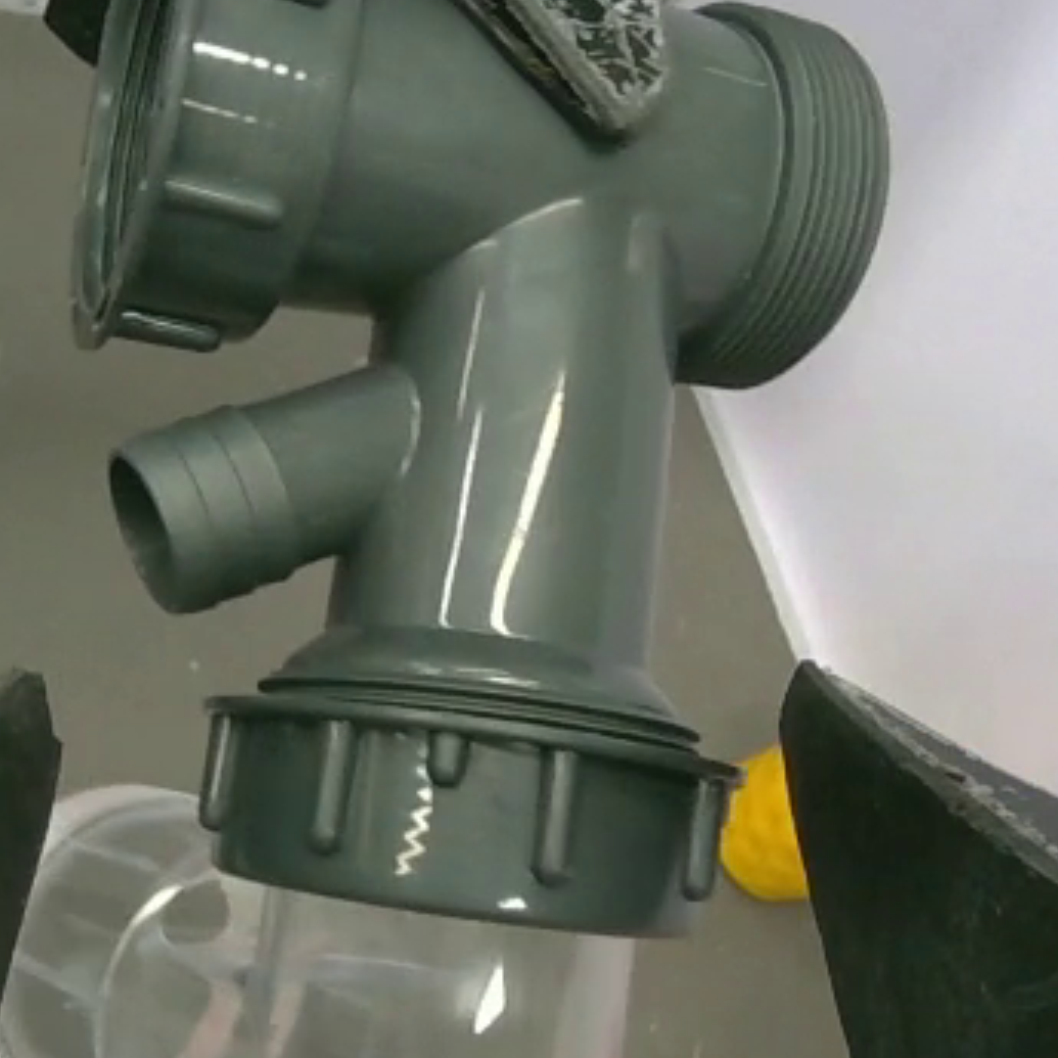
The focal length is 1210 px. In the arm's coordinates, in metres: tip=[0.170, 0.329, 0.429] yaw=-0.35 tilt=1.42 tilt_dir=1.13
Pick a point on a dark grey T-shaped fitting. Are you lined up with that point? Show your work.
Dark grey T-shaped fitting: at (314, 139)
Where the gripper would land if it went straight down: (423, 694)
Offset right in the image ≈ -0.033 m
Offset up in the image ≈ 0.047 m
Image right, in the arm's axes = (cos(yaw), sin(yaw)) = (cos(-0.35), sin(-0.35)) = (0.939, -0.343)
Image up, in the arm's axes = (-sin(yaw), cos(yaw)) = (0.343, 0.939)
Move = offset right × image right + offset up × image up = -0.033 × (0.939, -0.343) + 0.047 × (0.343, 0.939) = (-0.015, 0.055) m
Target = tip + move = (0.170, 0.329) + (-0.015, 0.055) = (0.155, 0.384) m
Distance to move = √((-0.015)² + 0.055²) = 0.057 m
Lined up (within 0.02 m)? 0.057 ≥ 0.02, so no
